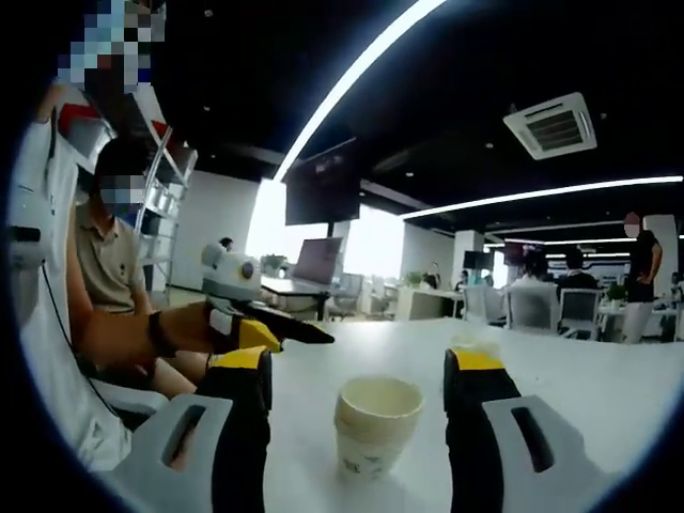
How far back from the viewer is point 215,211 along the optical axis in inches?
171.56

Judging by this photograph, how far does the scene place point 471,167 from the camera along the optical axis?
3.522 m

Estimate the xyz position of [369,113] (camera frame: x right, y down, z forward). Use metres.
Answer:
(0.219, -1.924, 2.800)

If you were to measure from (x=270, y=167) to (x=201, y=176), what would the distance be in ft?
5.798

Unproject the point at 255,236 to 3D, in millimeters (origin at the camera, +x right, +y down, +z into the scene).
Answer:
(-2189, -280, 4731)

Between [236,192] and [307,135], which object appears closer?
[307,135]

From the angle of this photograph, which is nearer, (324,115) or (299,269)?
(299,269)

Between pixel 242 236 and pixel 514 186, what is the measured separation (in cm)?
591.4

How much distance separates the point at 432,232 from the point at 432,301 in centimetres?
277.7

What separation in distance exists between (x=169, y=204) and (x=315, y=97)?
93.72 inches

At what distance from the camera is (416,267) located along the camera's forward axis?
6.298 meters

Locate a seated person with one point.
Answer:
(112,274)

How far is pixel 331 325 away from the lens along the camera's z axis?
2.746 ft

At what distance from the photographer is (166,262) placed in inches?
103.58

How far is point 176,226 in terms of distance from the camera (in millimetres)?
2762

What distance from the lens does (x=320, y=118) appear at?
2.355 m

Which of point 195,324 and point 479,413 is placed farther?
point 195,324

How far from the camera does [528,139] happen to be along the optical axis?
1.710 metres
